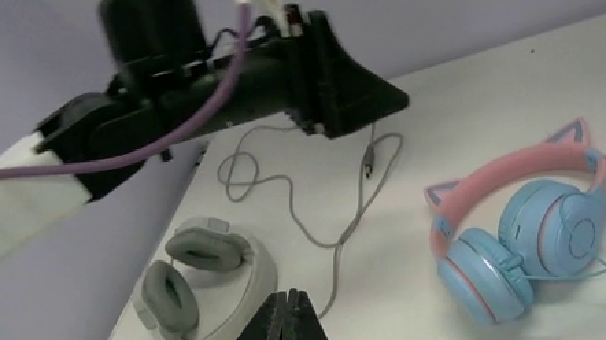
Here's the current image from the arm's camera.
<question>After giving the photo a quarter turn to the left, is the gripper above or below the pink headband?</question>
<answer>below</answer>
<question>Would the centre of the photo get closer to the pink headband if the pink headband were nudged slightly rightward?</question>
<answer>no</answer>
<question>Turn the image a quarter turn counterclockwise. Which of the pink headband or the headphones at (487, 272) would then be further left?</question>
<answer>the pink headband</answer>
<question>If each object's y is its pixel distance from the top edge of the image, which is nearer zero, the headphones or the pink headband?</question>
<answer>the pink headband</answer>
